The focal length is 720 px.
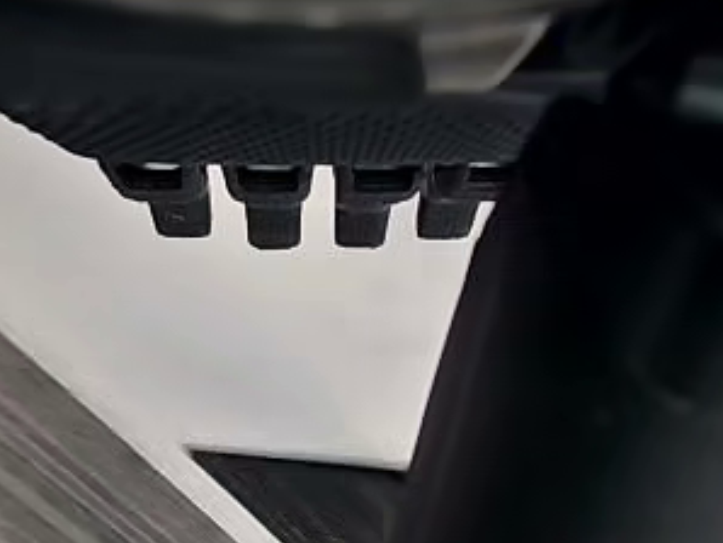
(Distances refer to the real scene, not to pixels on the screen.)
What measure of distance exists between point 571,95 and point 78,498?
0.715m

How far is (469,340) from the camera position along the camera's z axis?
0.062 meters

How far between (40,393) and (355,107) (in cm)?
67.1

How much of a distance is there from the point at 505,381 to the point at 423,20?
27 mm

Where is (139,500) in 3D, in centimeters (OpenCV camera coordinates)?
(-23.1, 23.8, 71.5)

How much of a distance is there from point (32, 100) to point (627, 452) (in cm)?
5.6

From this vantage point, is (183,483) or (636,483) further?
(183,483)

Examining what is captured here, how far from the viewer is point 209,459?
2.043 feet

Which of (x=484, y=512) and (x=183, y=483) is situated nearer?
(x=484, y=512)

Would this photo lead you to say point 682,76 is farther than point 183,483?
No

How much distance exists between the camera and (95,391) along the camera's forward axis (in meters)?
0.631

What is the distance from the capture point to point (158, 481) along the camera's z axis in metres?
0.736

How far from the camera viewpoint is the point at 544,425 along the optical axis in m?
0.052

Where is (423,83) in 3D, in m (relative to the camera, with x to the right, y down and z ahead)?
(0.005, -0.014, 0.059)

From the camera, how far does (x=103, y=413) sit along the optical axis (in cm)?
67.2

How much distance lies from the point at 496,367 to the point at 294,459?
49.0 cm

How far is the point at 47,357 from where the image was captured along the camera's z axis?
62.6 centimetres

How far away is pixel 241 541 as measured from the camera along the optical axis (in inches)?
30.47

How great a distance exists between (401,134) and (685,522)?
42mm

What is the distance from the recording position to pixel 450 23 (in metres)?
0.054

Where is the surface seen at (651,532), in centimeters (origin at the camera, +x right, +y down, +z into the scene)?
(1.9, 1.8, 4.9)
